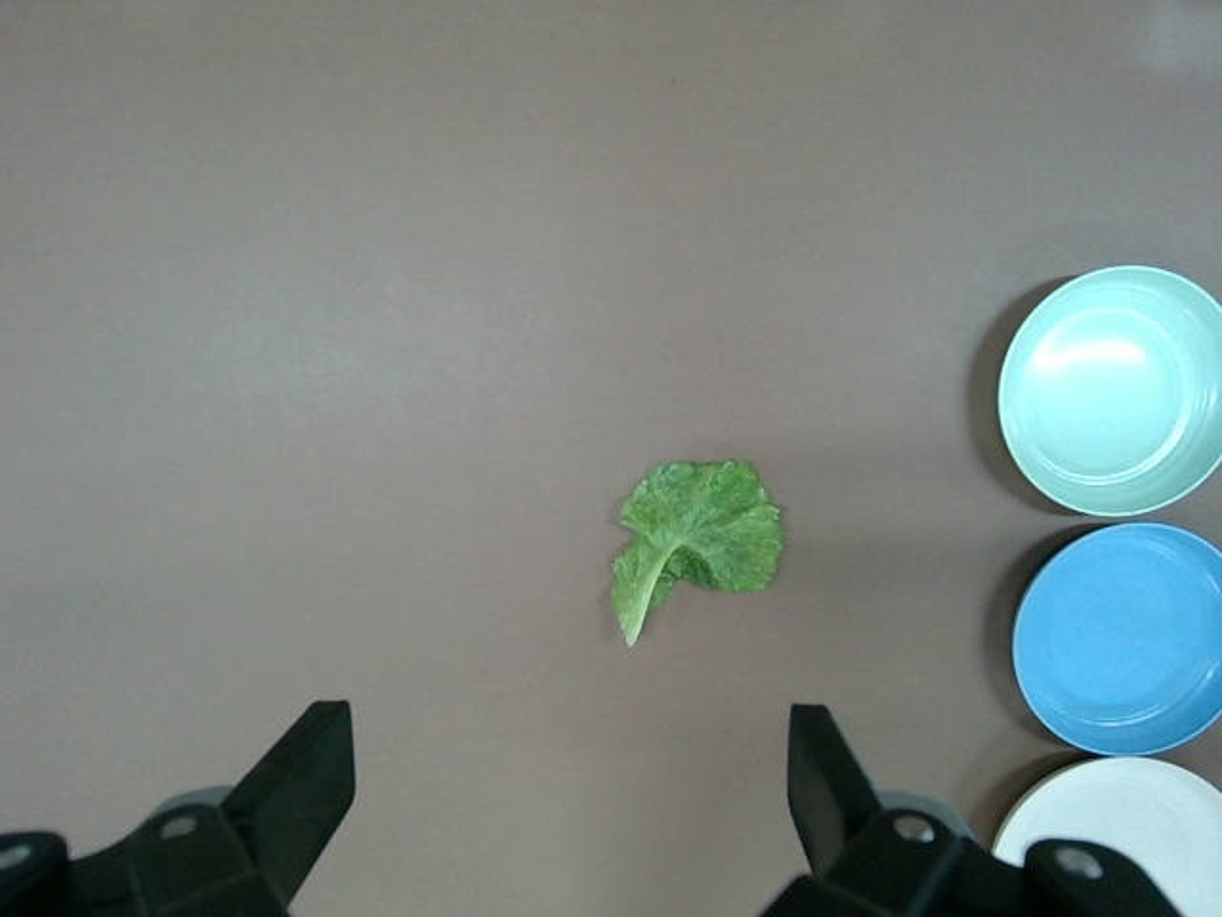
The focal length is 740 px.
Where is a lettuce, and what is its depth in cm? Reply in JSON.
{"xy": [701, 516], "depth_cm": 60.4}
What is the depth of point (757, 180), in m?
0.592
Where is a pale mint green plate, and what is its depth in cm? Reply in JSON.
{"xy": [1110, 392], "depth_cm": 60.5}
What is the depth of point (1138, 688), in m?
0.632
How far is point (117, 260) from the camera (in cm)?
59.7
